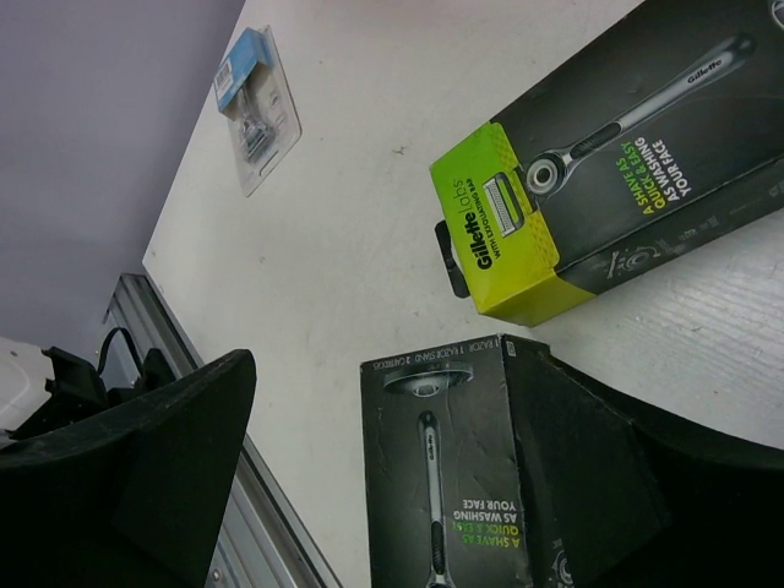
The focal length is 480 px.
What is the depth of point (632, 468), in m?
0.080
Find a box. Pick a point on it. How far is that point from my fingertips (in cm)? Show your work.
Where the fingertips would meet: pixel (380, 353), depth: about 14.9 cm
Box: pixel (643, 152), depth: about 20.0 cm
Ahead = object depth - fingertip depth = 20.0 - 14.9 = 5.1 cm
Right of the fingertips: about 10.9 cm
Down from the fingertips: about -7.7 cm
Distance = sqrt(ahead^2 + right^2 + down^2) = sqrt(5.1^2 + 10.9^2 + (-7.7)^2) = 14.3 cm
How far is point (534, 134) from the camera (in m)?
0.236
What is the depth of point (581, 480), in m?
0.102
